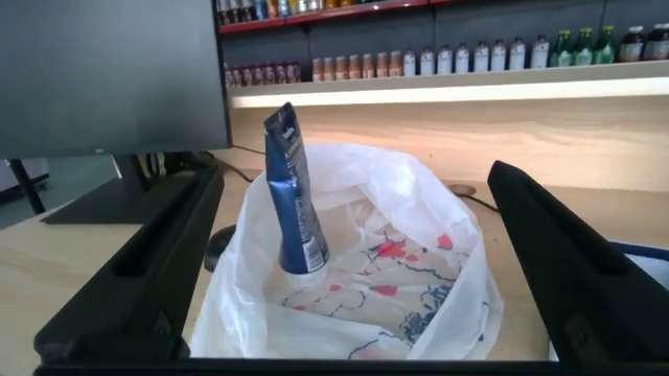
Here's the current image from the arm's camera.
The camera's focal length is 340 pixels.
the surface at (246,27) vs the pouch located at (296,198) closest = pouch located at (296,198)
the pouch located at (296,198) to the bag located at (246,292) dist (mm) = 95
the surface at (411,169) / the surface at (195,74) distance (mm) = 361
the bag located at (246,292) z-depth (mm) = 305
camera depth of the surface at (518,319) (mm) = 306
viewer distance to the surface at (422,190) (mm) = 412
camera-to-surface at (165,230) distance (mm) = 87
